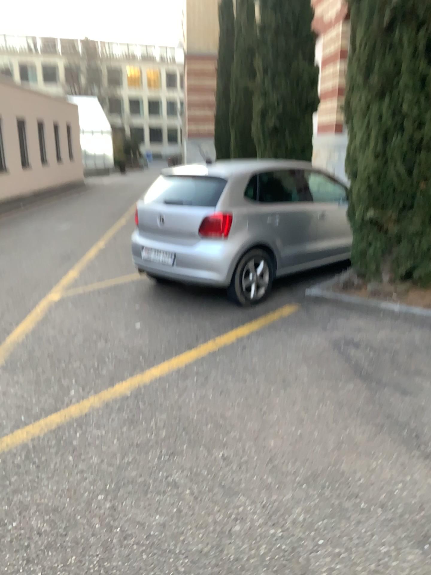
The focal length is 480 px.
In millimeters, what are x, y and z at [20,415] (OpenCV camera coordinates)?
(-1206, 833, 2977)

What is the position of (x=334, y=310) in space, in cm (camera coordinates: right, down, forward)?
(110, 26, 441)

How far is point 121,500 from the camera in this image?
7.23 ft

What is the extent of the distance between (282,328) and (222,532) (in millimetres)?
2238

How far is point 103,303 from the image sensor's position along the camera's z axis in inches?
183

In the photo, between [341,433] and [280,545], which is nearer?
[280,545]

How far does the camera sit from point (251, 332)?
3.95 metres

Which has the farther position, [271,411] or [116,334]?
[116,334]

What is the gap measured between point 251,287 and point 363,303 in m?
1.06

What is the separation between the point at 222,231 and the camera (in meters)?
4.63

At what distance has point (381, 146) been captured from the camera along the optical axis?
4.50 metres

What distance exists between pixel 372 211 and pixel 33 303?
11.4 feet

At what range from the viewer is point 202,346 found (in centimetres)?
370

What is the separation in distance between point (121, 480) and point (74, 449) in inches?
15.4

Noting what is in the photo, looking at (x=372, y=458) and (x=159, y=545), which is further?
(x=372, y=458)

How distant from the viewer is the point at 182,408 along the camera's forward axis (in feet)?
9.71

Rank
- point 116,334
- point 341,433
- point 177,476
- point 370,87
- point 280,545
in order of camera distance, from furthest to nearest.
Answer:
point 370,87 > point 116,334 > point 341,433 > point 177,476 > point 280,545

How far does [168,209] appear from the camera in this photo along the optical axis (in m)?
4.84

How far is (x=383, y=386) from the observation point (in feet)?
10.5

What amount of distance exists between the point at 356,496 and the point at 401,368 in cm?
137

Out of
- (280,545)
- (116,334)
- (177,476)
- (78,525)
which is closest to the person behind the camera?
(280,545)

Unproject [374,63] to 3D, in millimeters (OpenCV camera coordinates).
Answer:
(1456, -1982, 4359)

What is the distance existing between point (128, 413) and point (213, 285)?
75.5 inches
